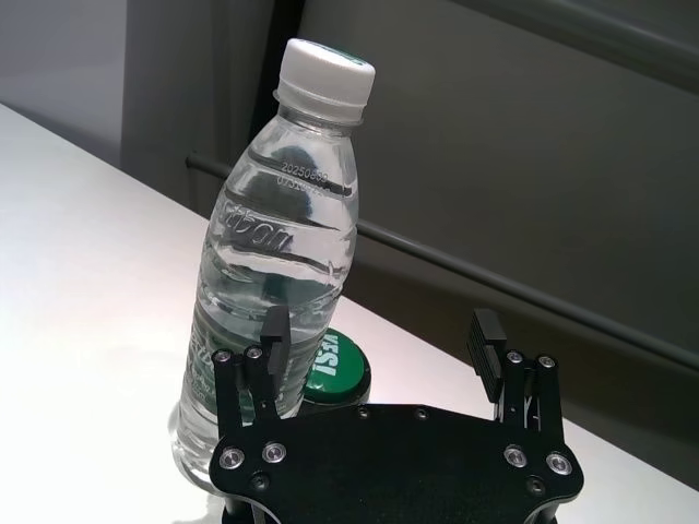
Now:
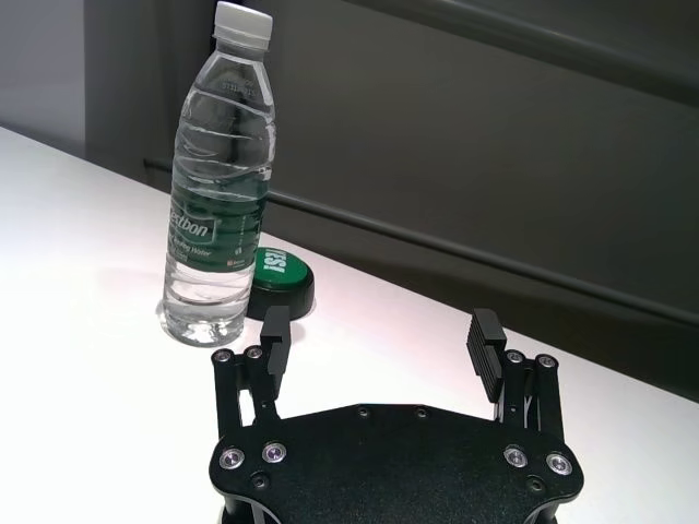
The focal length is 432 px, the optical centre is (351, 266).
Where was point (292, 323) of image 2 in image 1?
hidden
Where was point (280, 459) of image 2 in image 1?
on the gripper
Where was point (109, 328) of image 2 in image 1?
[103, 449]
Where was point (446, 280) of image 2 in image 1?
[505, 315]
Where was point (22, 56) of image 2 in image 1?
[59, 41]
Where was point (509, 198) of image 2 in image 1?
[594, 235]
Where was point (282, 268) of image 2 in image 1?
[333, 368]
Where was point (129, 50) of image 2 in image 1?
[179, 38]
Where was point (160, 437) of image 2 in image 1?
out of view
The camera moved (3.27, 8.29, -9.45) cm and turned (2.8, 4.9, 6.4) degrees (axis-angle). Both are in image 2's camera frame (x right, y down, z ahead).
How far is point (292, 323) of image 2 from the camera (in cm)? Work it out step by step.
Match in image 1: hidden, so can't triangulate
Depth by eye ≈ 38.0 cm
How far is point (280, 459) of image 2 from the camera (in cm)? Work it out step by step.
Match in image 1: it moves with the camera, so can't triangulate
Depth by eye ≈ 10.1 cm
